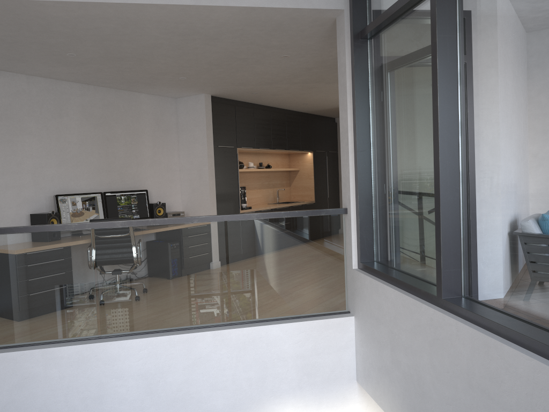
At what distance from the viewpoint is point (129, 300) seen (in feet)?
12.1

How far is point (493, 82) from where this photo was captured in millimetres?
2345

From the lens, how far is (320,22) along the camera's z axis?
13.5ft

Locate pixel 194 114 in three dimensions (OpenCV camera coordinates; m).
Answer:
(-1.24, -1.42, 7.38)

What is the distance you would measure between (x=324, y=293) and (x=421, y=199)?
1.30 metres

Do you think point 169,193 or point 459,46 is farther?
point 169,193

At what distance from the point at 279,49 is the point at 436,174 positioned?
9.16 feet

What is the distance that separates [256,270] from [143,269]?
2.93ft

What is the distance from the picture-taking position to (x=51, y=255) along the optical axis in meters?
3.56

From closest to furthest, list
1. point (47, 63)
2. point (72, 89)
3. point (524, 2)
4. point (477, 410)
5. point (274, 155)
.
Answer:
point (524, 2) → point (477, 410) → point (47, 63) → point (72, 89) → point (274, 155)

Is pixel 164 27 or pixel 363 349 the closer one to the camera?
pixel 363 349

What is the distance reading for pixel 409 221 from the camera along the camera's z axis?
10.7ft

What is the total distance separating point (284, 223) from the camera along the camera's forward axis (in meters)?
3.91

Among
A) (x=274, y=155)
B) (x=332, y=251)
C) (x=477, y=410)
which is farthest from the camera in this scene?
(x=274, y=155)

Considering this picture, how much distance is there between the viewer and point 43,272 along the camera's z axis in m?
3.56

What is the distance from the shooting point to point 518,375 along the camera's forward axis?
6.66 ft

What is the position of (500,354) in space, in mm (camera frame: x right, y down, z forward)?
(1017, 667, 2139)

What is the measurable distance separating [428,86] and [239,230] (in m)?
1.79

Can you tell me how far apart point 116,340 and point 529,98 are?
315 centimetres

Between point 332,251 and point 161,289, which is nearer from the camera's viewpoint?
point 161,289

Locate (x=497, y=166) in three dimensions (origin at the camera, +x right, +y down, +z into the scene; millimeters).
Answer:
(1102, -195, 2351)

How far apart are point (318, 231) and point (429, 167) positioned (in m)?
1.24

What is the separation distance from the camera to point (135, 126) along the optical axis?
689cm
